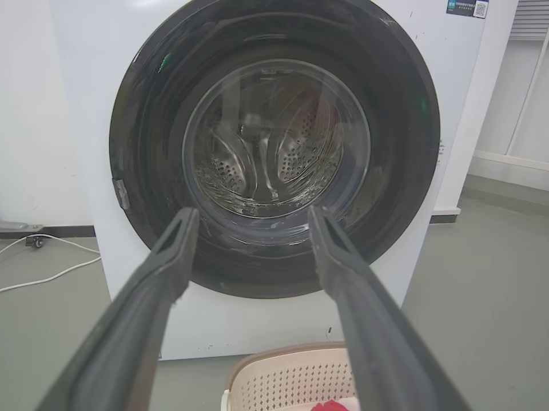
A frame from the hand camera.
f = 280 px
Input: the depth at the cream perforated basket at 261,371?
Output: Around 51.5cm.
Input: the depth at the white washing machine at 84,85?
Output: Around 35.7cm.
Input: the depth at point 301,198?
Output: Around 54.4cm.
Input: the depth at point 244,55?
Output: Around 36.6cm.
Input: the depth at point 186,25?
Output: Around 32.6cm.
